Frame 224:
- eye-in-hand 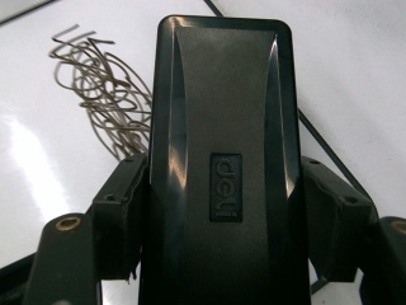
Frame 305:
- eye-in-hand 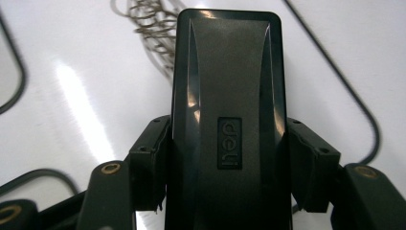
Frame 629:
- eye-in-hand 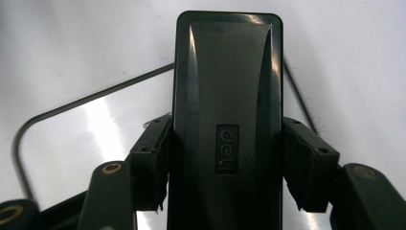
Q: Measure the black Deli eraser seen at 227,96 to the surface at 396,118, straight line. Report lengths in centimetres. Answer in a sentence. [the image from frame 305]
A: My estimate is 11.4 cm.
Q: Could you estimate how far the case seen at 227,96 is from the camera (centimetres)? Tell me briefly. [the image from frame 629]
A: Roughly 8.0 cm.
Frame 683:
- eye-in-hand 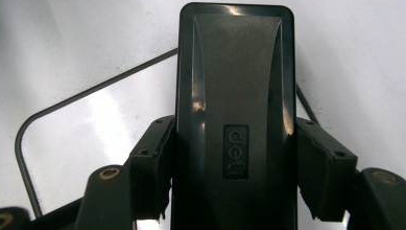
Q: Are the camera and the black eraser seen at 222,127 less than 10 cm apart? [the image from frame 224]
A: yes
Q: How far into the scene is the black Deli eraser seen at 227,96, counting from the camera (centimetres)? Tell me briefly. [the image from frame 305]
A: 8.0 cm from the camera.
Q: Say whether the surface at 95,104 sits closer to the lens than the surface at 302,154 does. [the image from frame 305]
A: no
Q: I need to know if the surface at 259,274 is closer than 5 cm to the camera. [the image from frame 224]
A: no
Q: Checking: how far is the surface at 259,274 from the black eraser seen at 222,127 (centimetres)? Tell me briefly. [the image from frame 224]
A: Around 4.0 cm, point to point.
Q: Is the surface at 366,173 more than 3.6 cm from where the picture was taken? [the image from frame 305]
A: yes
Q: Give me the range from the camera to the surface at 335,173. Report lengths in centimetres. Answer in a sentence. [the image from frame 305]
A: The depth is 6.1 cm.
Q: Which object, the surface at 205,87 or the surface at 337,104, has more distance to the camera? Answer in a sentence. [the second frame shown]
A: The surface at 337,104 is deeper.
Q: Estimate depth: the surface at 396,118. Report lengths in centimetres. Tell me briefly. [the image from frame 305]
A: About 12.2 cm from the camera.
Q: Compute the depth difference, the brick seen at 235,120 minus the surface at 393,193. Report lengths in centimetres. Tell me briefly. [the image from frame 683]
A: By about 2.5 cm.
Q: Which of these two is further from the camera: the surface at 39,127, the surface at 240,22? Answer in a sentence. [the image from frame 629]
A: That's the surface at 39,127.
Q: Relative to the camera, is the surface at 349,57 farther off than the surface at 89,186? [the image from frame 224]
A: yes
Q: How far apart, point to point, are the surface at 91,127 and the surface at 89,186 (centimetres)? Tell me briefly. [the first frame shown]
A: Straight line: 3.0 cm.
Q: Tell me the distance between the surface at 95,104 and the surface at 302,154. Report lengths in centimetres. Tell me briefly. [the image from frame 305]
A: ~10.5 cm
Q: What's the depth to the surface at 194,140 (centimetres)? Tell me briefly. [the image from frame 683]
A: Maybe 7.8 cm.
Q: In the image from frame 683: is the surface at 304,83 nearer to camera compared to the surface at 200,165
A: no
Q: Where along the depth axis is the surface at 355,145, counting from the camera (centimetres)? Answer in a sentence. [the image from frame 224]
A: It's roughly 14.2 cm from the lens.
